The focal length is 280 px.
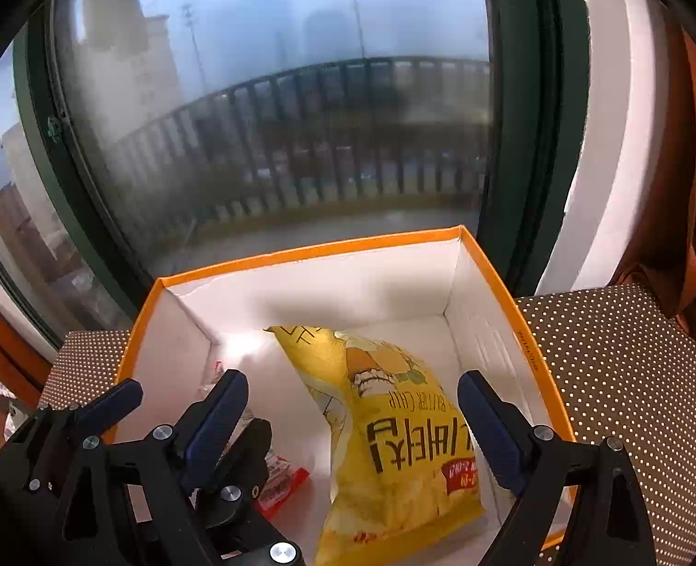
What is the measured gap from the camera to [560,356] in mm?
233

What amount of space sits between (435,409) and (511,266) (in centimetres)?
44.1

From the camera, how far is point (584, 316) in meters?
0.256

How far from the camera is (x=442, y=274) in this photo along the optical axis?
0.834 feet

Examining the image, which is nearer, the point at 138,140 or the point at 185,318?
the point at 185,318

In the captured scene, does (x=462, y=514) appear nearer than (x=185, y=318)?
Yes

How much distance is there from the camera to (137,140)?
332 mm

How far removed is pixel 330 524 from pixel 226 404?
2.76 inches

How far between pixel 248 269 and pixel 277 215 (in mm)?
238

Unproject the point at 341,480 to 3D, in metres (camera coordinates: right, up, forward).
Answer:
(-0.003, -0.088, 0.105)

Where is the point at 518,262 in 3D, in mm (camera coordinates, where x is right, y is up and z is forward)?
(310, 41, 450)

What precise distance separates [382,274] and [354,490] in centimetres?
18.4

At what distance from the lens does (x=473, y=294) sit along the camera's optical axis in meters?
0.222

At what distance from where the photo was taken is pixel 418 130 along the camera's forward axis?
1.160 feet

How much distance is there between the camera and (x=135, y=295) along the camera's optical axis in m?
0.499

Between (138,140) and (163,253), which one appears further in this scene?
(163,253)

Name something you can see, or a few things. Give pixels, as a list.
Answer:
- dotted brown tablecloth [630,394]

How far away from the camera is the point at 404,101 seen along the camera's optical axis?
0.325 m
